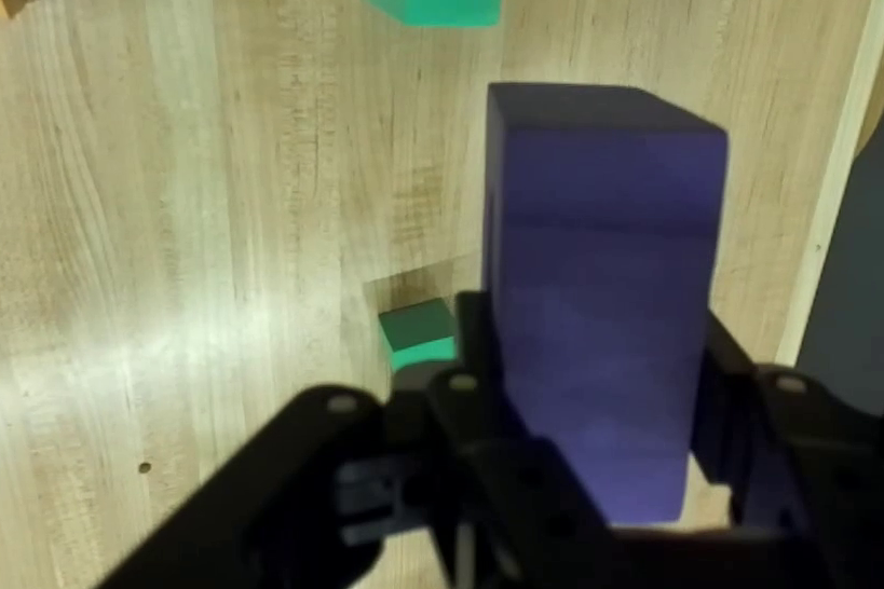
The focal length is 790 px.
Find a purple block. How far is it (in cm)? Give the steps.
Pixel: (608, 225)
Endpoints: (491, 300), (707, 310)
Size in the image = √((707 − 491)² + (310 − 300)²) = 216 px
Physical size ≈ 3.9 cm
Depth = focal length × physical size / size in the image = 790 × 3.9 / 216 = 14.3 cm
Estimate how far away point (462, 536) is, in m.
0.104
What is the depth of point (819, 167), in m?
0.477
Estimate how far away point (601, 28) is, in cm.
39.5
